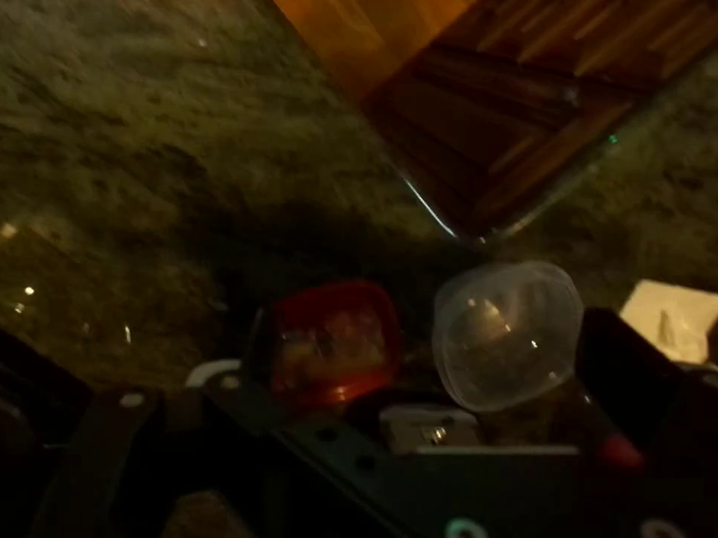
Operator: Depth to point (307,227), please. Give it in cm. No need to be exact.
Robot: 54 cm.
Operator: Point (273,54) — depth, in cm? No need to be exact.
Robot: 46 cm.
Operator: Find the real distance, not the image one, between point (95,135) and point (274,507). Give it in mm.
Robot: 441 mm.
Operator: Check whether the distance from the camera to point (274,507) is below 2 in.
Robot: No.
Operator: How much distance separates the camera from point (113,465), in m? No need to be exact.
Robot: 0.09 m.
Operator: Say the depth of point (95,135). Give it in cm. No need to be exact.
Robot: 45 cm.
